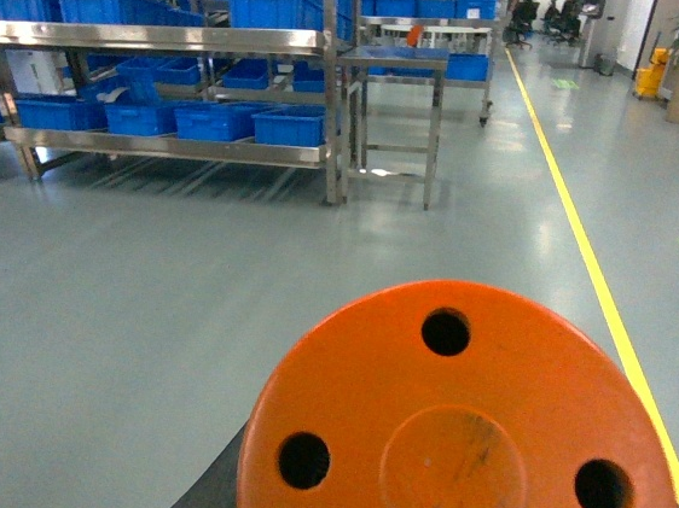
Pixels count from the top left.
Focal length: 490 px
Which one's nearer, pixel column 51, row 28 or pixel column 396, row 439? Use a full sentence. Between pixel column 51, row 28 and pixel column 396, row 439, the one that comes first in depth is pixel column 396, row 439.
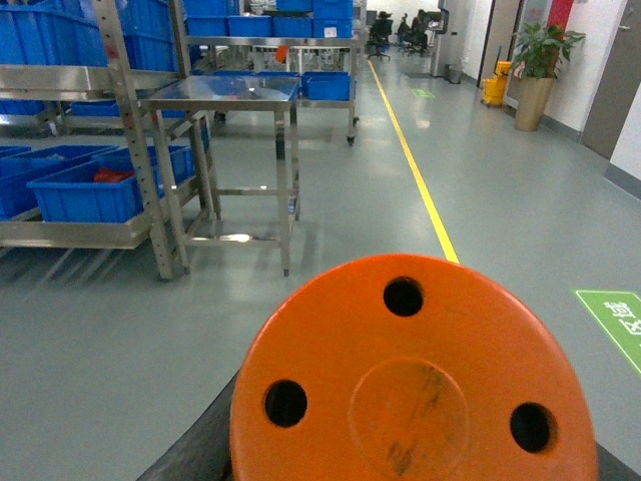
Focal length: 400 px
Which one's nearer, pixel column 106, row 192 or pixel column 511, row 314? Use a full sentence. Between pixel column 106, row 192 and pixel column 511, row 314, the one that comes first in depth is pixel column 511, row 314.
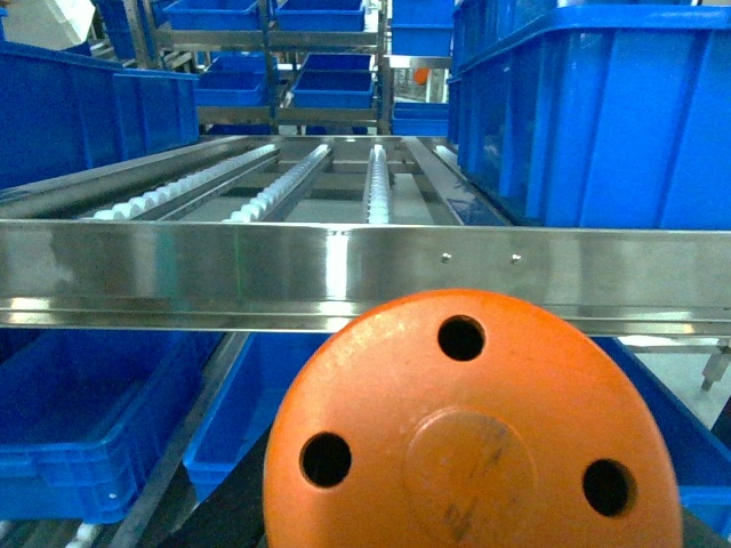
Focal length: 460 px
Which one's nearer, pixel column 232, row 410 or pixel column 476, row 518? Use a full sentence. Between pixel column 232, row 410 and pixel column 476, row 518, the one that comes first in depth is pixel column 476, row 518.
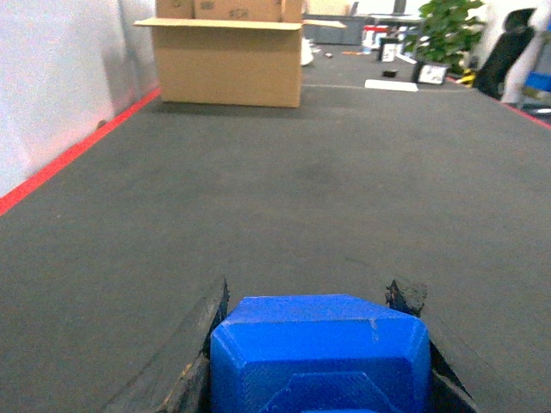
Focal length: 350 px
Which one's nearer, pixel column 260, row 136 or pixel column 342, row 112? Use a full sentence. Between pixel column 260, row 136 and pixel column 342, row 112, the one that comes first in depth is pixel column 260, row 136.
